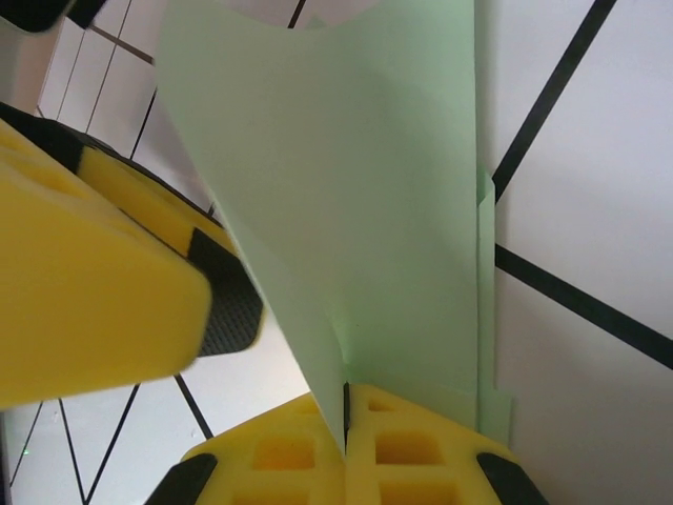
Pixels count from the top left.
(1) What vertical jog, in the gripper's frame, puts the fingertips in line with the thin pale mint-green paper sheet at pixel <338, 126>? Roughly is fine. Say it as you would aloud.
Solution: Five centimetres up.
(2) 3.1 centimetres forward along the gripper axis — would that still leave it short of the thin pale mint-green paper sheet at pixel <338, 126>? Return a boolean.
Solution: True
